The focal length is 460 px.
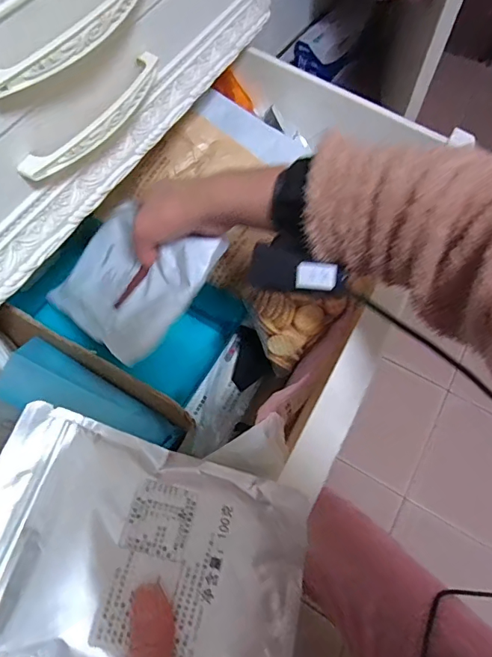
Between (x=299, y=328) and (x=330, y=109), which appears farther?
(x=330, y=109)

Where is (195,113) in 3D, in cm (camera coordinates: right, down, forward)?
(-5.8, -24.5, 52.2)

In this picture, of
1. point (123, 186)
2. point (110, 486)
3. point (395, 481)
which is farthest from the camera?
point (395, 481)

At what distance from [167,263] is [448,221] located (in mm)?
241

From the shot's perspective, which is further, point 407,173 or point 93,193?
point 93,193

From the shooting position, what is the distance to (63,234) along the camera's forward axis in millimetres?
354

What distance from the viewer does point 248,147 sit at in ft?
1.734

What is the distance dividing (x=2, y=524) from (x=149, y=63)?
332 millimetres

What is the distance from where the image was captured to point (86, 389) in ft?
1.294

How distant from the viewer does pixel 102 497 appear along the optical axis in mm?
241

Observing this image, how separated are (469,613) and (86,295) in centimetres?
52.9

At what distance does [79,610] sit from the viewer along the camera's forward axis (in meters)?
0.224

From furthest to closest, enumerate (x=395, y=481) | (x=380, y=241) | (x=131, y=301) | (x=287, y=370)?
(x=395, y=481), (x=287, y=370), (x=131, y=301), (x=380, y=241)

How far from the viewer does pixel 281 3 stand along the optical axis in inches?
55.74

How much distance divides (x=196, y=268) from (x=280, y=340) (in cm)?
11.9

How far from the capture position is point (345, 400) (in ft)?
1.128

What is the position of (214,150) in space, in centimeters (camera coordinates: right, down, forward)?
(-3.6, -20.2, 52.0)

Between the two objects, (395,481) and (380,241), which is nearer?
(380,241)

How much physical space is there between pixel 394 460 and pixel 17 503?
1.095 meters

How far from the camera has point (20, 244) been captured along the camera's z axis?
13.04 inches

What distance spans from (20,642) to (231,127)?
1.649 feet

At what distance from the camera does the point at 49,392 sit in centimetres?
38.5

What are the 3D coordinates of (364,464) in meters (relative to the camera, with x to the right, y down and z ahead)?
(0.315, 0.360, 1.216)
